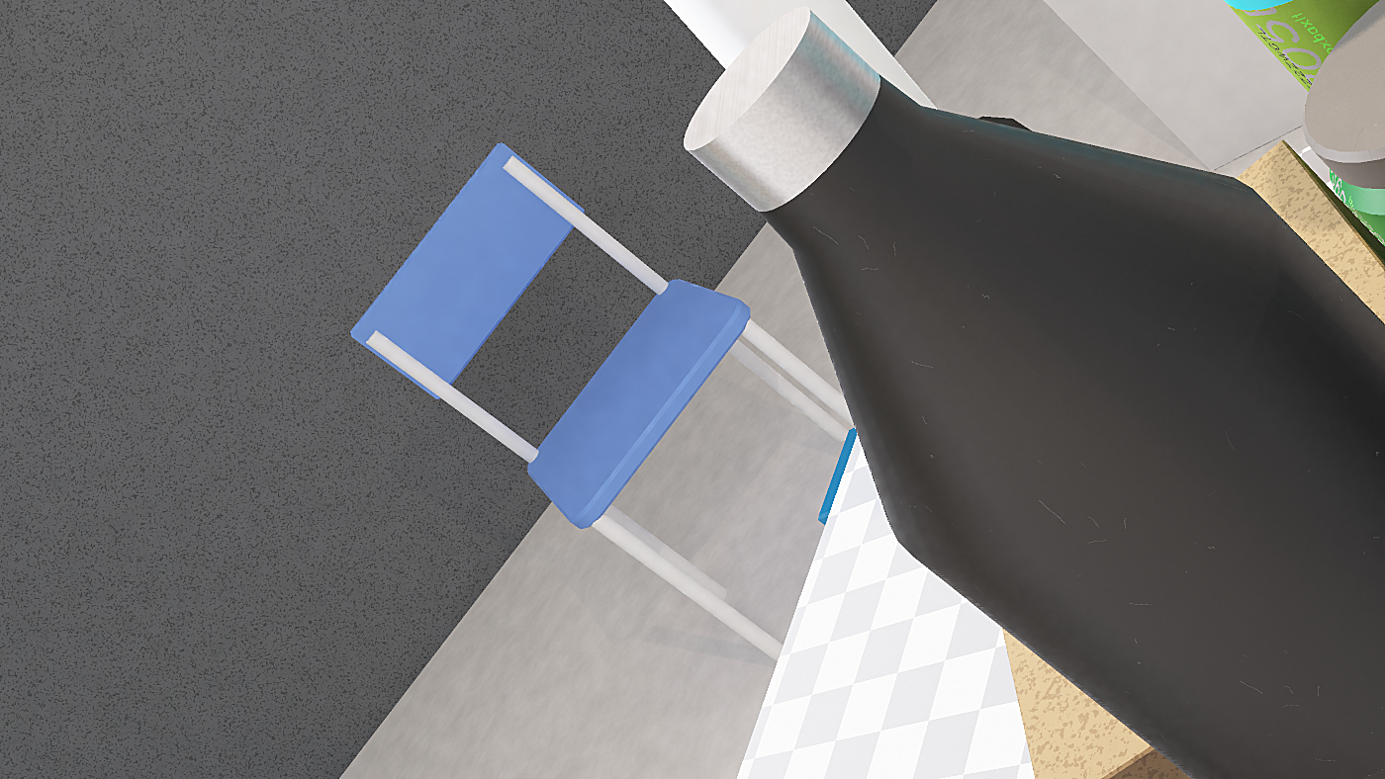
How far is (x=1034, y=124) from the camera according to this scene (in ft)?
10.024

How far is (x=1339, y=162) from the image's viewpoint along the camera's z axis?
401mm

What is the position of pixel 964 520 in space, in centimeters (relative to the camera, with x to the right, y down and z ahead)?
(4.5, 2.2, 24.9)

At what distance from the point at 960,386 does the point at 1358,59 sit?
0.818ft

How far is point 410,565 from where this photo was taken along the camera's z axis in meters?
3.860

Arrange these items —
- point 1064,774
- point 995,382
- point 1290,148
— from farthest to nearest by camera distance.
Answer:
point 1290,148 → point 1064,774 → point 995,382

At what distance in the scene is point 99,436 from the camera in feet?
11.762

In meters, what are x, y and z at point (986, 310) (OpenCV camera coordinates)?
(0.046, -0.012, 0.235)

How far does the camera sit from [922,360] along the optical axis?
24.1cm

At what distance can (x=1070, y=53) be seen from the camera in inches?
123.21

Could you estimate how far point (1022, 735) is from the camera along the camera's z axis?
1.920ft

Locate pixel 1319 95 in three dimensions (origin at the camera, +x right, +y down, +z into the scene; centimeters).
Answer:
(17.8, -8.3, 42.5)

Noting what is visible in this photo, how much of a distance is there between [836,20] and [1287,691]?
1.359 ft

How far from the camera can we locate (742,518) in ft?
9.764

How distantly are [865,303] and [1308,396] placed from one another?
7.1 centimetres

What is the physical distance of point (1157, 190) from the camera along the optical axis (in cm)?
24.5

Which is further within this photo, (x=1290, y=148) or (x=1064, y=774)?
(x=1290, y=148)

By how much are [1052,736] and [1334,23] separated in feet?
0.749

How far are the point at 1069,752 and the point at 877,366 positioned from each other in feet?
0.708

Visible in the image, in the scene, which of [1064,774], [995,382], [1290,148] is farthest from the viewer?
[1290,148]

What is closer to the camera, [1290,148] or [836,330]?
[836,330]

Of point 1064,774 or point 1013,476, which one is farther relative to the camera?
point 1064,774

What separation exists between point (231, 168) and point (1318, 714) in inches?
140.81
